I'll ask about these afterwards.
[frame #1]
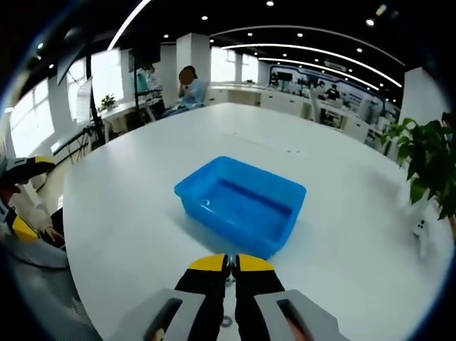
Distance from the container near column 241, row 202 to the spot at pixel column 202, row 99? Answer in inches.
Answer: 85 in
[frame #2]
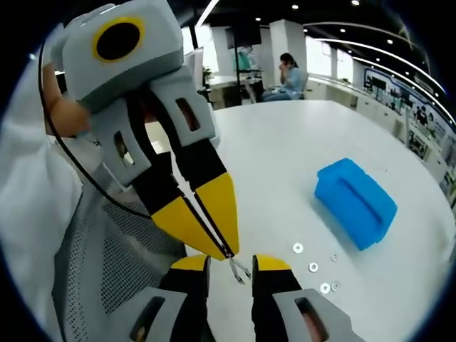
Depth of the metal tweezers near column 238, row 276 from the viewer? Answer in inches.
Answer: 7 in
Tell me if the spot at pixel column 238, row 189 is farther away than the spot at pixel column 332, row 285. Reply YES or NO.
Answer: YES
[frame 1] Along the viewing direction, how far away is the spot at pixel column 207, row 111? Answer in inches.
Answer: 32 in
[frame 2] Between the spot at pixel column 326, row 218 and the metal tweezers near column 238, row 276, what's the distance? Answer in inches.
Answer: 7 in
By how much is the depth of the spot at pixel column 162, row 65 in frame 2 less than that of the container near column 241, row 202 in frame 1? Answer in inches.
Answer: 8 in
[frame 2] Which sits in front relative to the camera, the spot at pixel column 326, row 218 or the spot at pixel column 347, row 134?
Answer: the spot at pixel column 326, row 218
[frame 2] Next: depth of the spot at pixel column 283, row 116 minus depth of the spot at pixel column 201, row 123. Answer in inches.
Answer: 20 in
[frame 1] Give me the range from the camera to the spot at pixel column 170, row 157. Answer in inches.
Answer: 15 in
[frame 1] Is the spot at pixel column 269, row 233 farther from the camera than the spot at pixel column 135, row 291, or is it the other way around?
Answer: the spot at pixel column 269, row 233
